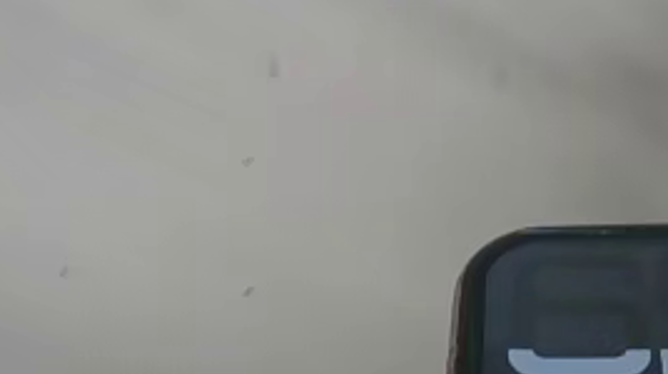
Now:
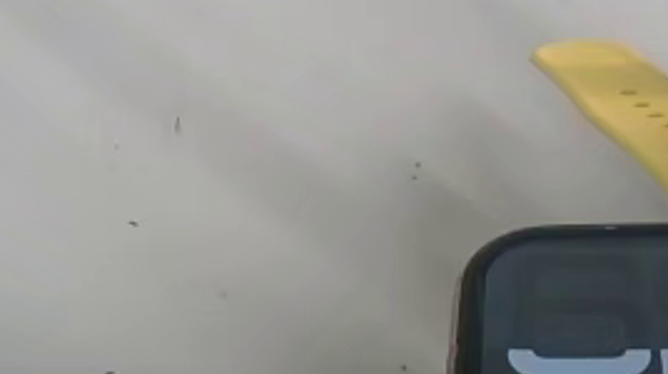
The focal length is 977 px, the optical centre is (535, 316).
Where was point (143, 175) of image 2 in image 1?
[249, 116]
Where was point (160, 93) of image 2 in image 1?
[252, 41]
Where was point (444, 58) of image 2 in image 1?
out of view
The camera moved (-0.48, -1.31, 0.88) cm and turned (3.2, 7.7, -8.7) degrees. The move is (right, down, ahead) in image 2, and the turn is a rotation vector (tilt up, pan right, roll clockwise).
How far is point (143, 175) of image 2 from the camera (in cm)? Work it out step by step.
In image 1: (249, 116)
Lens distortion: small
Without the rotation = (249, 116) rotated by (-3.2, -7.7, 8.7) degrees = (136, 112)
Parallax in y = 112 − 175 = -63 px
Pixels from centre = 112 − 316 = -204 px
Depth = (focal length × move down − pixels from centre × move ahead) / parallax = (977 × (-1.31) − (-204) × 0.88) / (-63) = (-1279.87 − (-179.52)) / (-63) = -1100.35 / (-63) = 17.5 cm
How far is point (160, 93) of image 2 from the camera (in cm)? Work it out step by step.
In image 1: (252, 41)
Lens distortion: small
Without the rotation = (252, 41) rotated by (-3.2, -7.7, 8.7) degrees = (152, 37)
Parallax in y = 37 − 93 = -56 px
Pixels from centre = 37 − 316 = -279 px
Depth = (focal length × move down − pixels from centre × move ahead) / parallax = (977 × (-1.31) − (-279) × 0.88) / (-56) = (-1279.87 − (-245.52)) / (-56) = -1034.35 / (-56) = 18.5 cm
